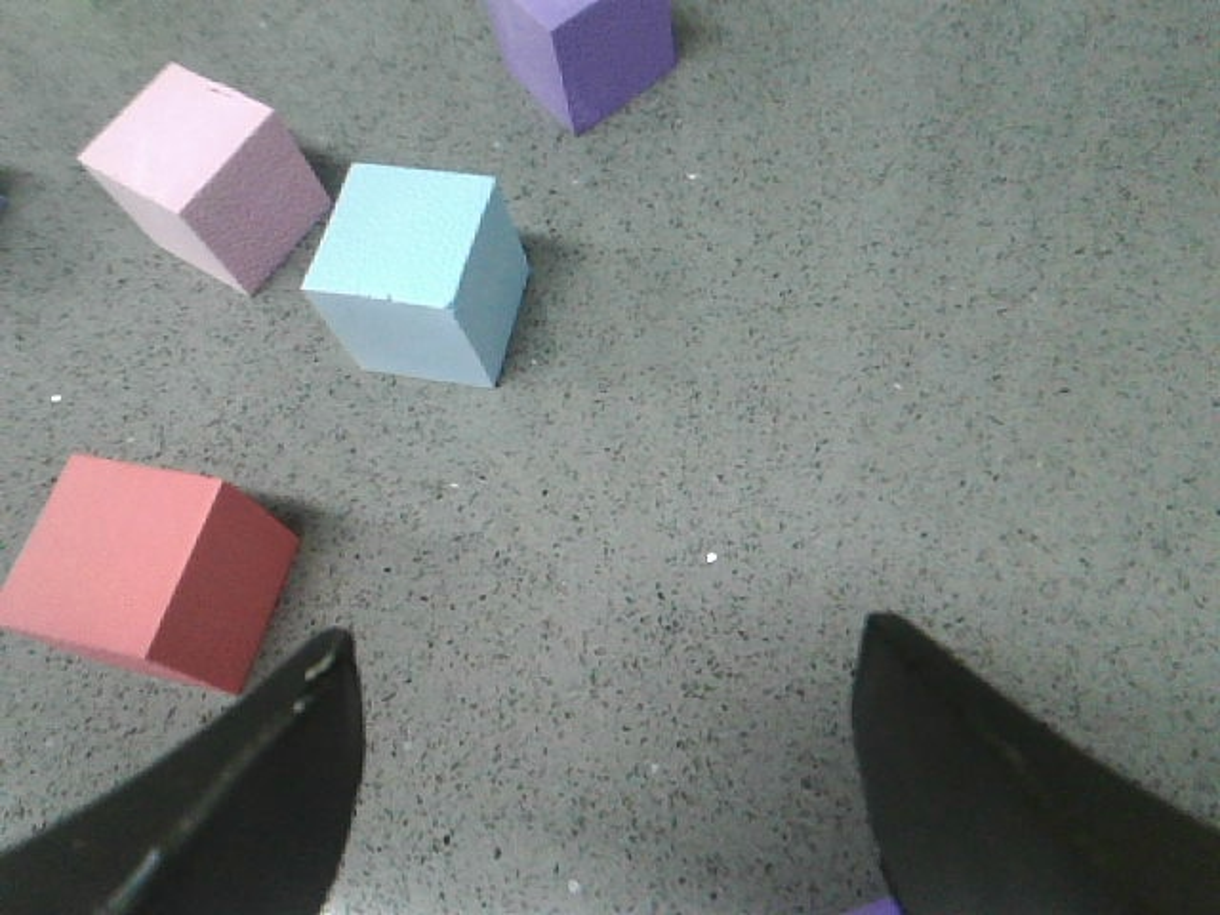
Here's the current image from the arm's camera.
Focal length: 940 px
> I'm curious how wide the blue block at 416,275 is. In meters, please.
My estimate is 0.09 m.
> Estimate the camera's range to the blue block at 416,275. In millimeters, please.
That's 337 mm.
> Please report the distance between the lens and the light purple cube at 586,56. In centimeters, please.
It's 40 cm away.
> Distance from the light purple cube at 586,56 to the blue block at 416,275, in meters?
0.14 m or so.
